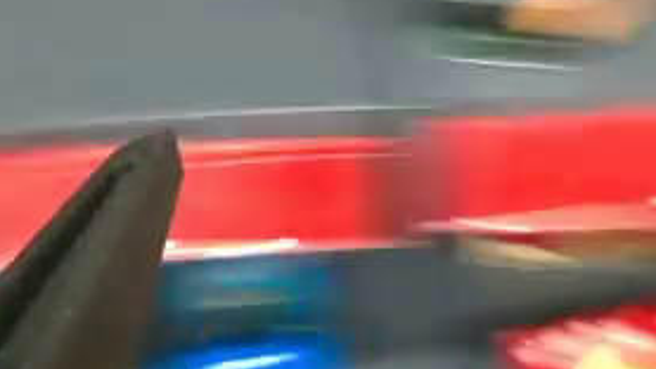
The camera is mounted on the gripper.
The z-distance from the camera to the spot at pixel x=207, y=72 is 270 mm.
In this image, the depth of the spot at pixel x=484, y=209 is roughly 271 mm.
The distance from the camera to the spot at pixel x=259, y=20 comes out to 285 mm.
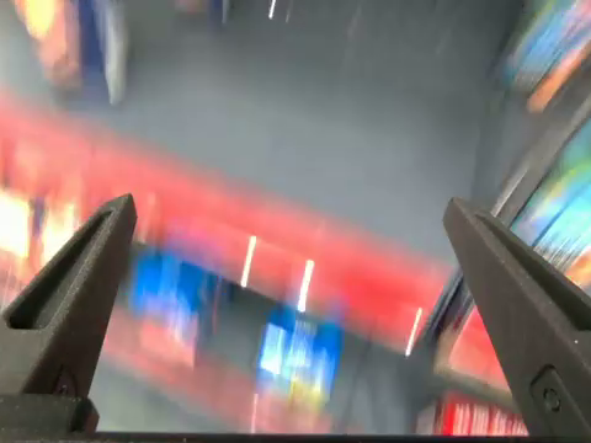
The z-distance from the camera to the spot at pixel x=499, y=420 is 479 mm.
In this image, the depth of the spot at pixel x=416, y=382 is roughly 599 mm.
The distance from the camera to the spot at pixel x=547, y=97 comes out to 364 mm.
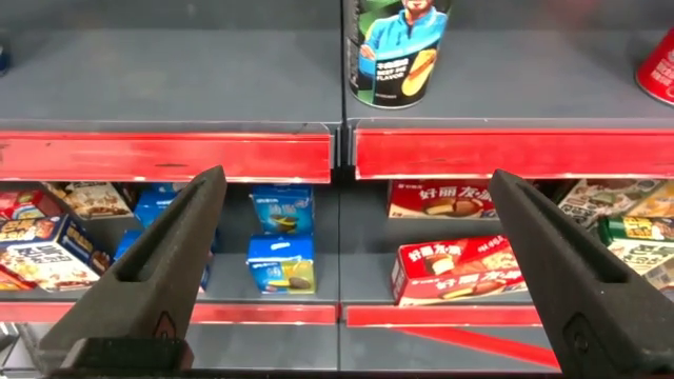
The z-distance from the camera to the spot at pixel x=73, y=113 is 274 mm.
In this image, the depth of the spot at pixel x=70, y=241 is roughly 514 mm.
The distance from the camera to the spot at pixel x=55, y=65 comes out to 313 mm.
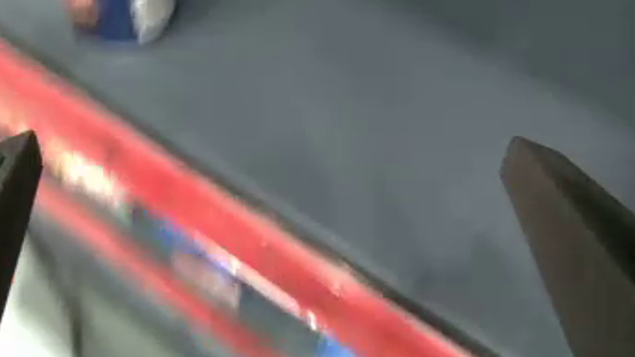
The z-distance from the camera to the spot at pixel x=203, y=37 is 336 mm.
In this image, the depth of the spot at pixel x=376, y=330 is roughly 296 mm.
The distance from the camera to the spot at pixel x=267, y=59 comes out to 333 mm.
